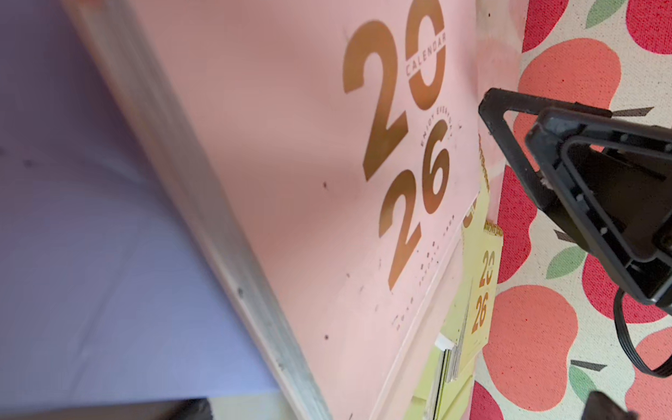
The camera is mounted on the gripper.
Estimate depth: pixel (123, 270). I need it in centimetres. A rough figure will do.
Close to 8 centimetres.
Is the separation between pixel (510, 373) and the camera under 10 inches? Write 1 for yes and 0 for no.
0
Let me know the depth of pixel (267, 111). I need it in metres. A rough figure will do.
About 0.07 metres from the camera.
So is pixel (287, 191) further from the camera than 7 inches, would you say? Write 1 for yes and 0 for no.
0
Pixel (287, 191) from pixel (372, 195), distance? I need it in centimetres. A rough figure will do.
It's about 4 centimetres.
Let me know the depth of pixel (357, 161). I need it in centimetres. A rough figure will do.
10 centimetres, roughly.
